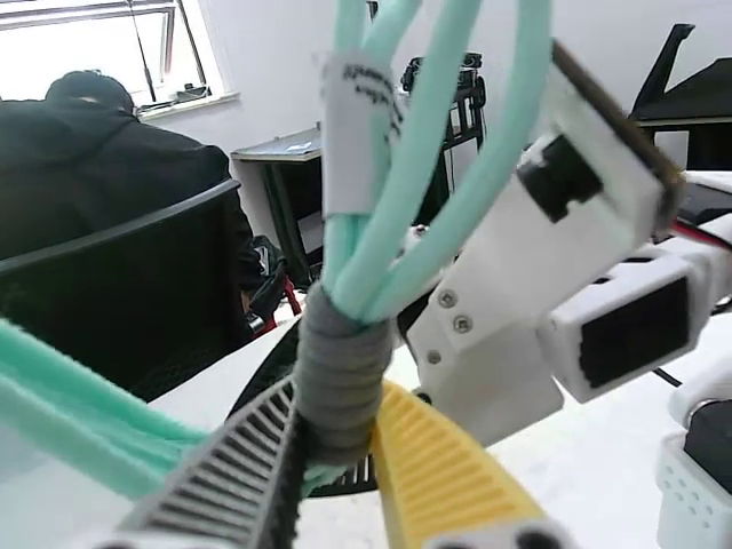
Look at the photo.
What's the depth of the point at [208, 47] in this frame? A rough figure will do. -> Maybe 218 centimetres.
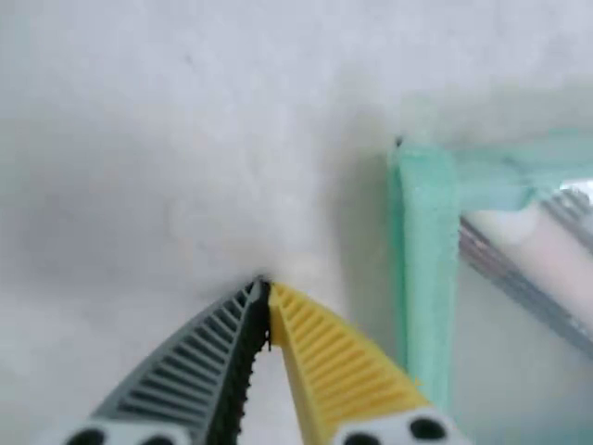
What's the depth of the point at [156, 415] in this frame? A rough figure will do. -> Maybe 8 centimetres.
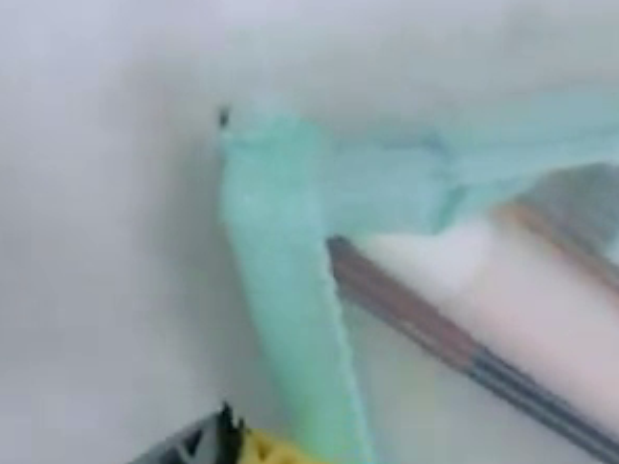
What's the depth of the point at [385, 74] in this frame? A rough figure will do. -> Maybe 12 centimetres.
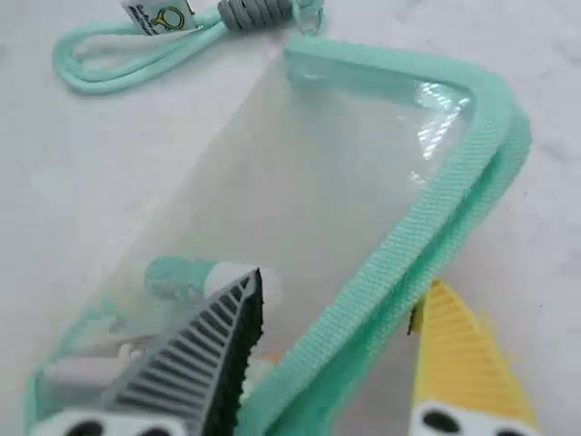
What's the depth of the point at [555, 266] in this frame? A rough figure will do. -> Maybe 19 centimetres.
